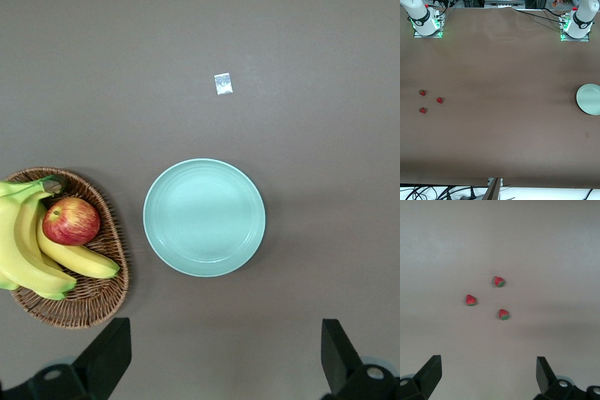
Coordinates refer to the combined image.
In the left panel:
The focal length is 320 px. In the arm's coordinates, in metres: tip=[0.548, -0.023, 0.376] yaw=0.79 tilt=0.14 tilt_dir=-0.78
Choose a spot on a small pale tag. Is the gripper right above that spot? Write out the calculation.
Small pale tag: at (223, 84)
Spot straight below the gripper: (241, 189)
Offset right in the image ≈ -0.023 m
Offset up in the image ≈ 0.164 m
Image right, in the arm's axes = (cos(yaw), sin(yaw)) = (cos(0.79), sin(0.79)) = (0.704, 0.710)
Image up, in the arm's axes = (-sin(yaw), cos(yaw)) = (-0.710, 0.704)
Move = offset right × image right + offset up × image up = -0.023 × (0.704, 0.710) + 0.164 × (-0.710, 0.704) = (-0.133, 0.099) m
Target = tip + move = (0.548, -0.023) + (-0.133, 0.099) = (0.415, 0.076) m
Length of the move = √((-0.133)² + 0.099²) = 0.166 m
Lined up (within 0.02 m)? 0.166 ≥ 0.02, so no
